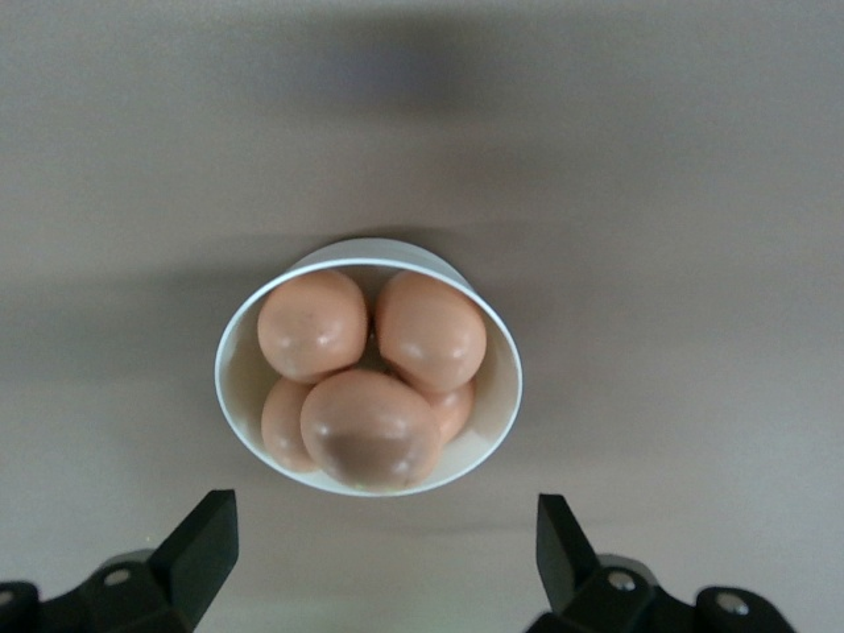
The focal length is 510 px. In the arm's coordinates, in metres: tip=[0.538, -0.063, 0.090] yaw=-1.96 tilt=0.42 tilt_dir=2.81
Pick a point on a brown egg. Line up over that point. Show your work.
Brown egg: pixel (371, 431)
Going straight down, the gripper lands at: (392, 468)
Offset right in the picture ≈ -0.007 m
Offset up in the picture ≈ 0.013 m
Picture right, in the arm's axes = (cos(yaw), sin(yaw)) = (cos(-1.96), sin(-1.96)) = (-0.379, -0.925)
Picture up, in the arm's axes = (-sin(yaw), cos(yaw)) = (0.925, -0.379)
Move = offset right * picture right + offset up * picture up = -0.007 * (-0.379, -0.925) + 0.013 * (0.925, -0.379) = (0.015, 0.002) m
Goal = tip + move = (0.538, -0.063) + (0.015, 0.002) = (0.553, -0.061) m
Distance to move = sqrt(0.015^2 + 0.002^2) = 0.015 m
Lined up before moving (within 0.02 m)? 0.015 < 0.02, so yes
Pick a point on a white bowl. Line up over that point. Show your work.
White bowl: pixel (371, 260)
Going straight down, the gripper lands at: (392, 468)
Offset right in the picture ≈ -0.005 m
Offset up in the picture ≈ 0.064 m
Picture right, in the arm's axes = (cos(yaw), sin(yaw)) = (cos(-1.96), sin(-1.96)) = (-0.379, -0.925)
Picture up, in the arm's axes = (-sin(yaw), cos(yaw)) = (0.925, -0.379)
Move = offset right * picture right + offset up * picture up = -0.005 * (-0.379, -0.925) + 0.064 * (0.925, -0.379) = (0.061, -0.020) m
Goal = tip + move = (0.538, -0.063) + (0.061, -0.020) = (0.599, -0.083) m
Distance to move = sqrt(0.061^2 + (-0.020)^2) = 0.064 m
Lined up before moving (within 0.02 m)? 0.064 >= 0.02, so no
